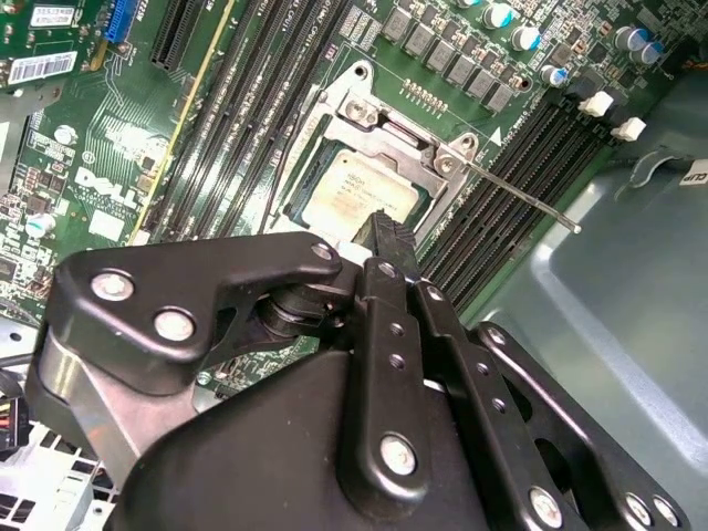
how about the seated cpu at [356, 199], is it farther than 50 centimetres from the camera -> No
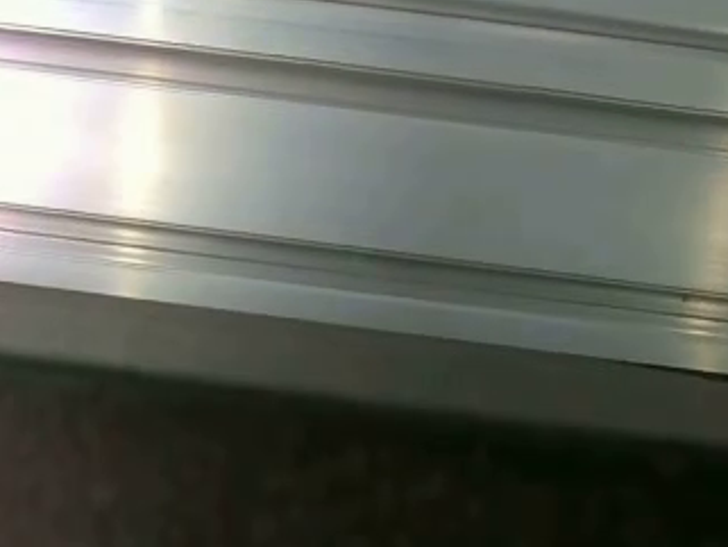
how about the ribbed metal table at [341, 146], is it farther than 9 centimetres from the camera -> Yes
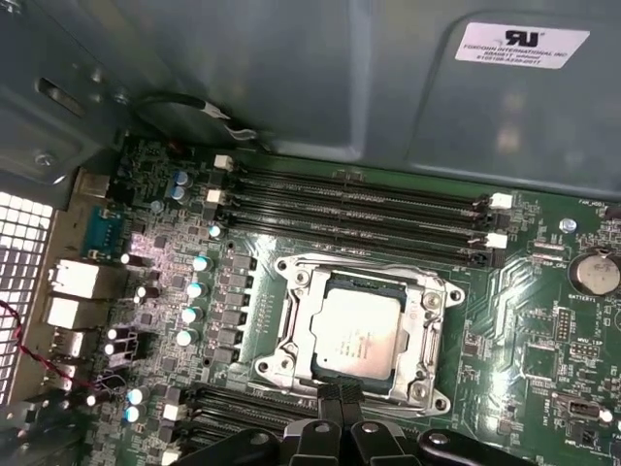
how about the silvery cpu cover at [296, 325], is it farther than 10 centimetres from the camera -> Yes
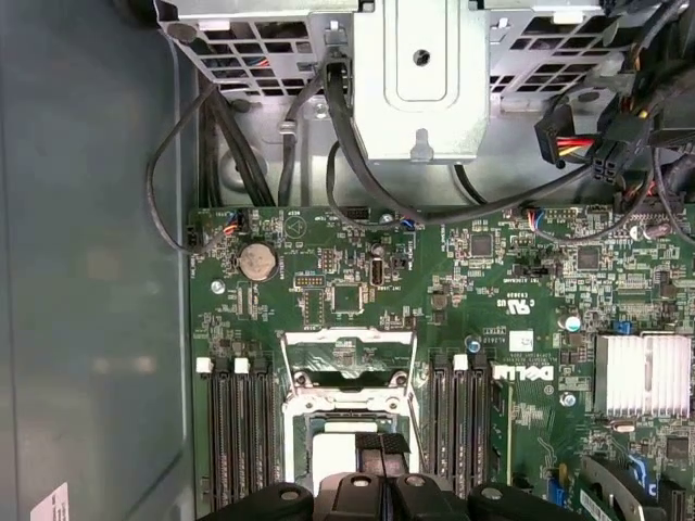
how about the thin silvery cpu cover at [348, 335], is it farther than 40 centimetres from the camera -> No
